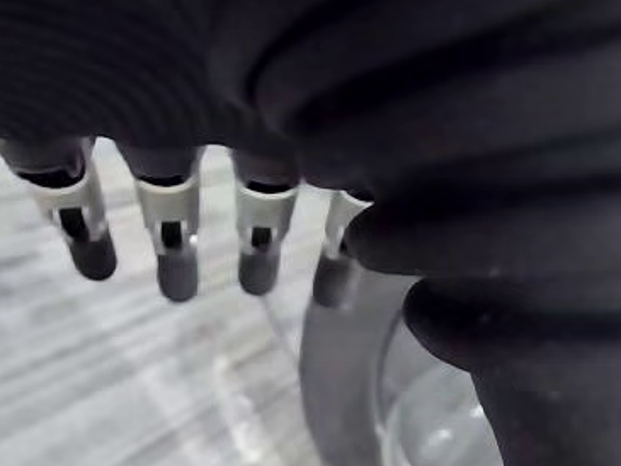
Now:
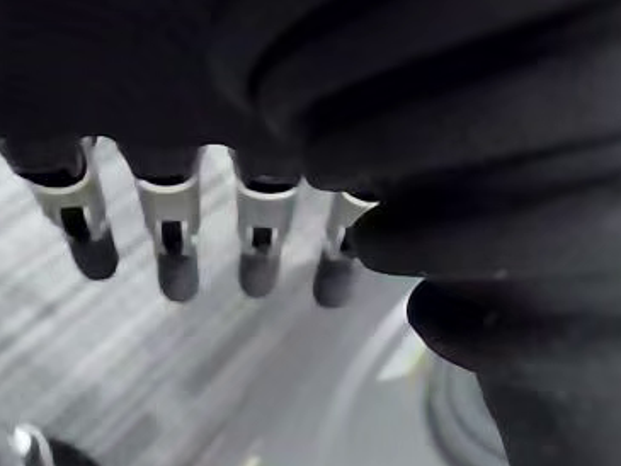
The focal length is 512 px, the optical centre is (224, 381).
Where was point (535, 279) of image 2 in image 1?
on the gripper
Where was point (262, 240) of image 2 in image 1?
on the gripper
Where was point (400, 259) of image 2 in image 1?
on the gripper
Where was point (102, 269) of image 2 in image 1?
on the gripper
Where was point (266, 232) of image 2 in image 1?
on the gripper
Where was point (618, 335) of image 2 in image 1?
on the gripper
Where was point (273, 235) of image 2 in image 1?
on the gripper
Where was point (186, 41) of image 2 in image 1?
on the gripper
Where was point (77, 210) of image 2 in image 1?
on the gripper
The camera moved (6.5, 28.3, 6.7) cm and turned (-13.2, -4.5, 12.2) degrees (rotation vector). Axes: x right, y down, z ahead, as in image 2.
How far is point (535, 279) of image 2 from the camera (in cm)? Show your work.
Same point in image 1: it moves with the camera, so can't triangulate
Depth by eye ~ 5.1 cm
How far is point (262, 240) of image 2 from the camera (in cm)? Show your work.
Same point in image 1: it moves with the camera, so can't triangulate
Depth by eye ~ 17.1 cm
